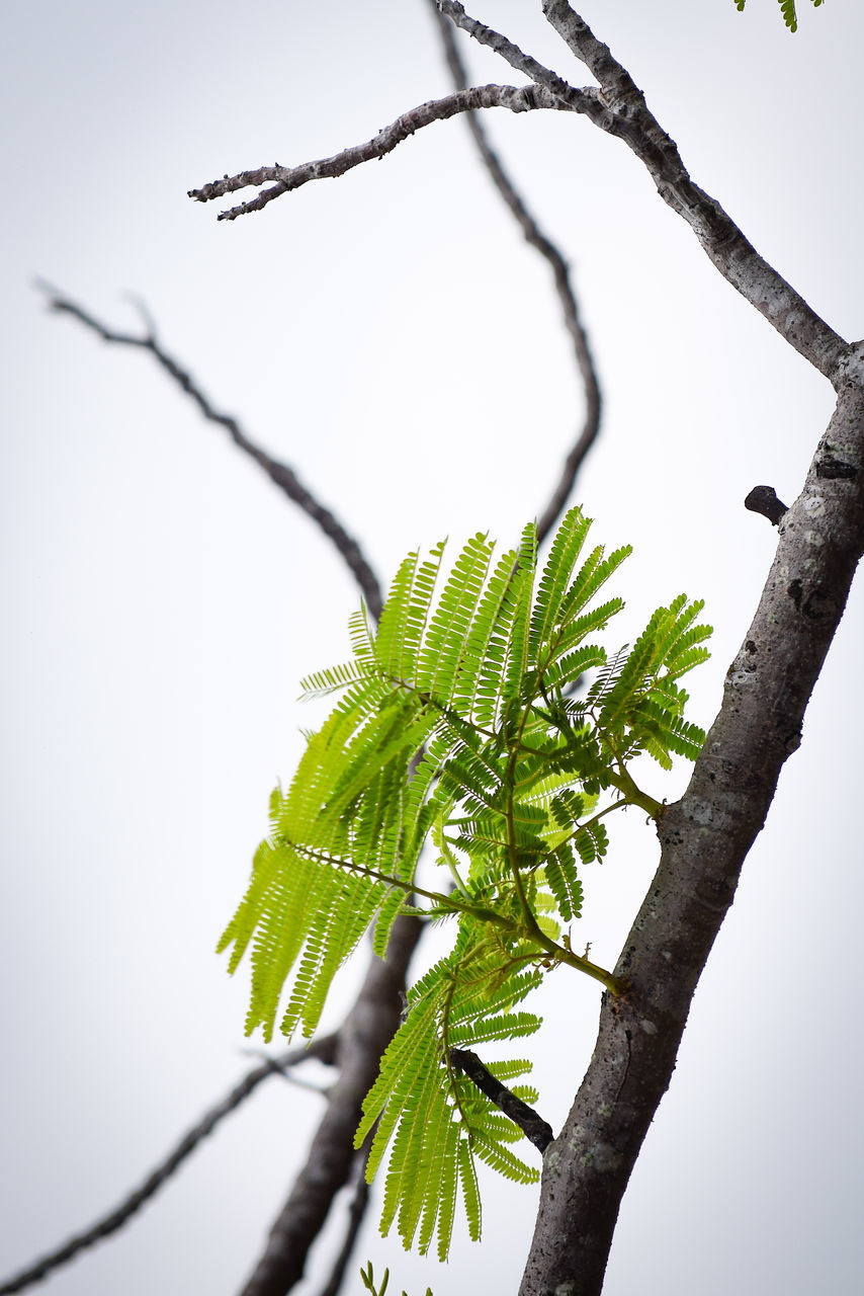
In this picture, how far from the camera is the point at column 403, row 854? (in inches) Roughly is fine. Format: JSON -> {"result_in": 25}
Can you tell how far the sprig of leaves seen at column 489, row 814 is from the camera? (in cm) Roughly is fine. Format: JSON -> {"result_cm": 66}
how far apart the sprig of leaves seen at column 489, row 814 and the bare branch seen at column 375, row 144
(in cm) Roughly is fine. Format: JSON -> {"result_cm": 32}
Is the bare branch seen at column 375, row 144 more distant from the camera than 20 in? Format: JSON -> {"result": true}
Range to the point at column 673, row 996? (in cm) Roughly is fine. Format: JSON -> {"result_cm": 65}
